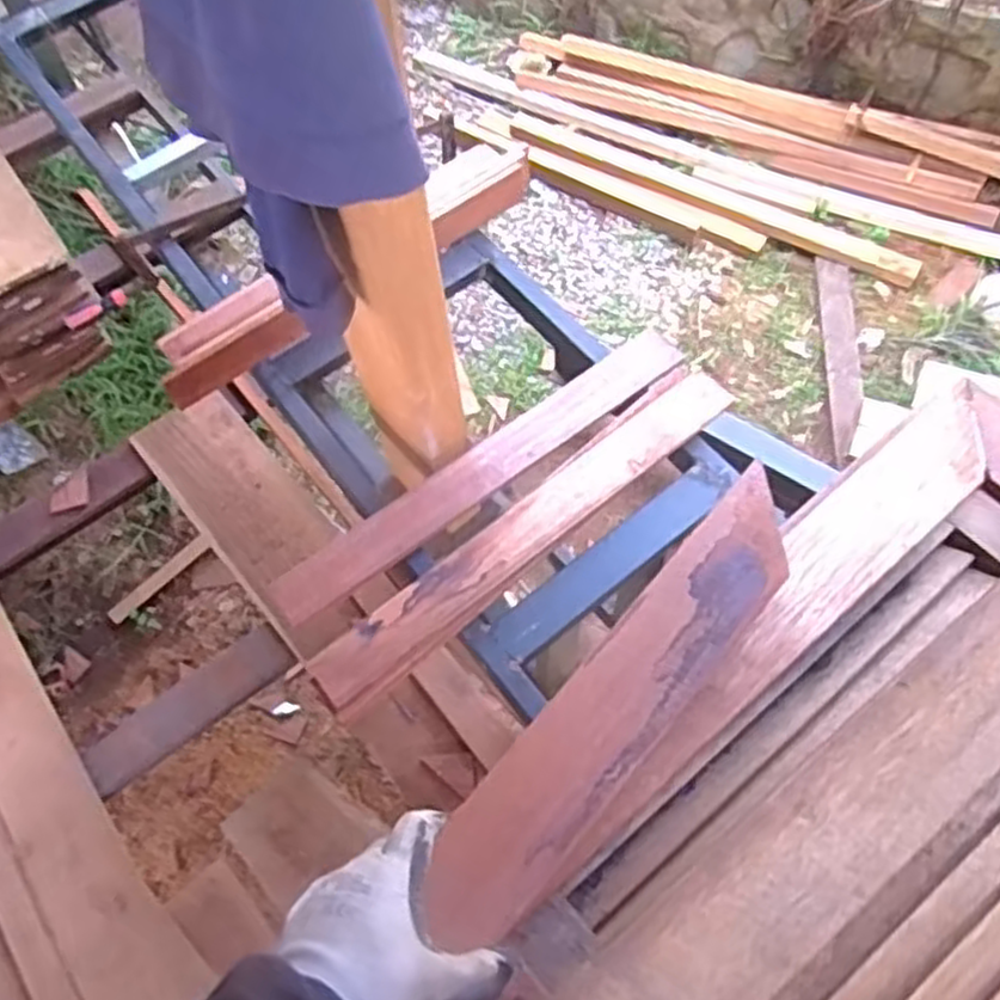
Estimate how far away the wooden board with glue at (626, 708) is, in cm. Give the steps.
Edge pixels: (780, 529), (430, 941)
Real size: about 33.9 cm
Size in the image = sqrt((780 - 430)^2 + (941 - 529)^2) = 541 px
Focal length: about 850 px
Depth = focal length * real size / size in the image = 850 * 33.9 / 541 = 53.3 cm
